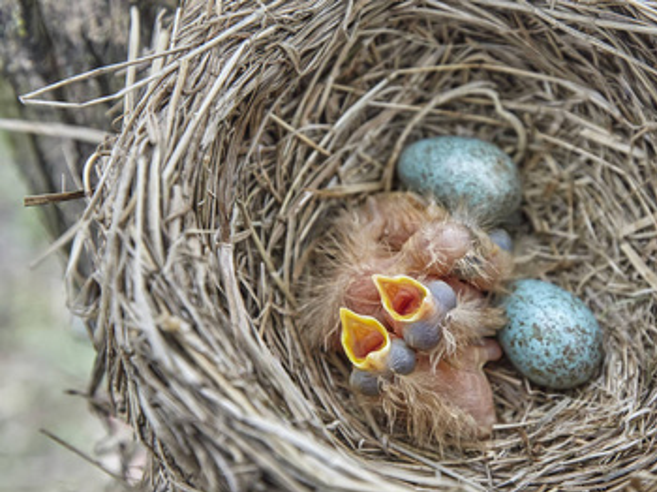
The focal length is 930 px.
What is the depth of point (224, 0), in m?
0.182
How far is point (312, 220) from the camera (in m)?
0.201
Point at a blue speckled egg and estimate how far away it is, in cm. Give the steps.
Position in the image: (462, 175)
Edges: (400, 154), (520, 194)
Span in the image = √((520 − 400)² + (194 − 154)²) = 126 px
Actual span ≈ 2.8 cm
Depth = focal length × actual span / span in the image = 930 × 2.8 / 126 = 20.7 cm
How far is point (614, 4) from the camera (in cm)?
19.0
